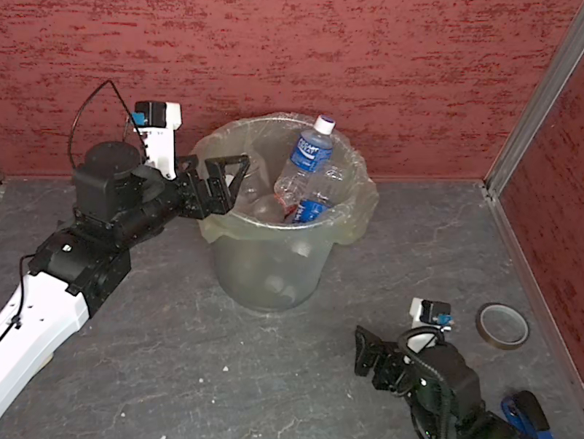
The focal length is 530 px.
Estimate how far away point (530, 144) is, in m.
1.14
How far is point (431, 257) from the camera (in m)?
1.11
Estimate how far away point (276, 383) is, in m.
0.93
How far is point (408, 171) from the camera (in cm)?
125.3
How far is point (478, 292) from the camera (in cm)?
104.9
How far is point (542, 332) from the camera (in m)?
1.02
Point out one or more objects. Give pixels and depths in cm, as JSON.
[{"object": "tape roll", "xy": [502, 325], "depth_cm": 100.3}, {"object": "blue box cutter", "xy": [524, 409], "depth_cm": 85.4}]
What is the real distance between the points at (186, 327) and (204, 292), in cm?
8.5
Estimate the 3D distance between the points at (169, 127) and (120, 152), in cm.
9.7
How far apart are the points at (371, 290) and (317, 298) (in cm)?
11.1
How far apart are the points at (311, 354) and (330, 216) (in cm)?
29.8
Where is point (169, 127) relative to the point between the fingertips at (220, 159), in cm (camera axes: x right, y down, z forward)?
-6.0, -2.6, -8.8
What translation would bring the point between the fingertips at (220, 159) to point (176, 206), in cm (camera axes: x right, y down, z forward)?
-5.2, 6.7, -7.9
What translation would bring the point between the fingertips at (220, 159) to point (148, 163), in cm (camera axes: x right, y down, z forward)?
-8.5, 1.7, -8.7
